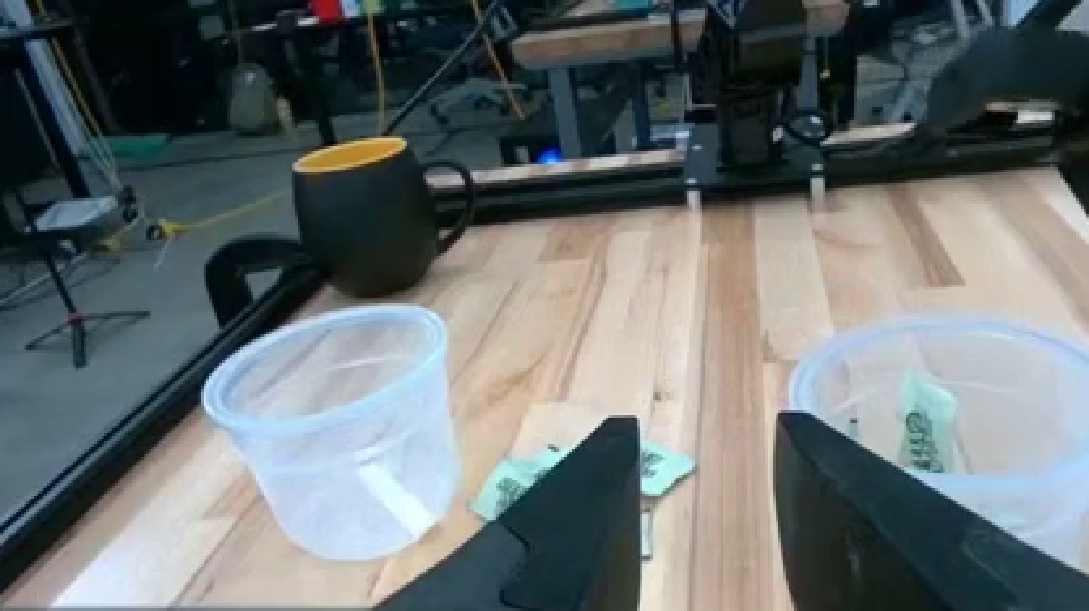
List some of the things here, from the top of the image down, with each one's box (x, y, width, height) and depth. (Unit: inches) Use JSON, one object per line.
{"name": "black mug", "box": [292, 138, 183, 160], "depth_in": 24.2}
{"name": "tripod", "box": [13, 188, 136, 180], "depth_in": 124.6}
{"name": "clear plastic container", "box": [204, 306, 256, 255], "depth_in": 13.0}

